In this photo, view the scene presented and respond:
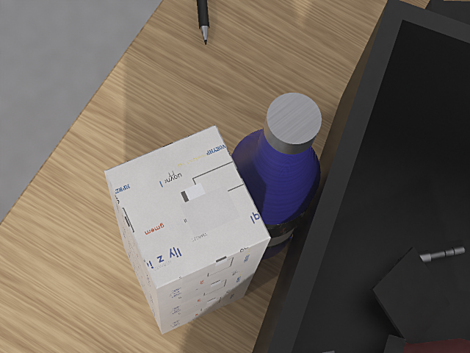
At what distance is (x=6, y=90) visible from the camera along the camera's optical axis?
1620 millimetres

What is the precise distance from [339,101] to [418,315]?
0.19m

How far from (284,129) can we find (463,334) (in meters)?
0.29

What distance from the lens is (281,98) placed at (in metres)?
0.46

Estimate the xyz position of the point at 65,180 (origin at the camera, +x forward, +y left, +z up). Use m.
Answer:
(0.676, 0.136, -0.003)

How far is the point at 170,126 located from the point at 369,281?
205 millimetres

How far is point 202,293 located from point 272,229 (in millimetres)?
66

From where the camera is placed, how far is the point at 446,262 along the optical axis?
0.67 metres

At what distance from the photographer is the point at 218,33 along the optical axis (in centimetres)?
72.4

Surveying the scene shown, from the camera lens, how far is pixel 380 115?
27.13 inches

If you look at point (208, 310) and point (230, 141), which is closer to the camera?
point (208, 310)

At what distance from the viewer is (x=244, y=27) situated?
728mm

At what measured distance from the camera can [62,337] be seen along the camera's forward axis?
63.8 cm

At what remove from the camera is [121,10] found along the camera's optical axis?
5.538ft

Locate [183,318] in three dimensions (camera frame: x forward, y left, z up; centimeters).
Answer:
(61.2, 3.7, -10.3)

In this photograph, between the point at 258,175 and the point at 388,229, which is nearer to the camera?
the point at 258,175

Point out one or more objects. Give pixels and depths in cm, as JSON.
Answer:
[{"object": "box", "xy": [187, 226], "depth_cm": 46.4}]

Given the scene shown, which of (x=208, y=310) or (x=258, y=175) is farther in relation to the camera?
(x=208, y=310)
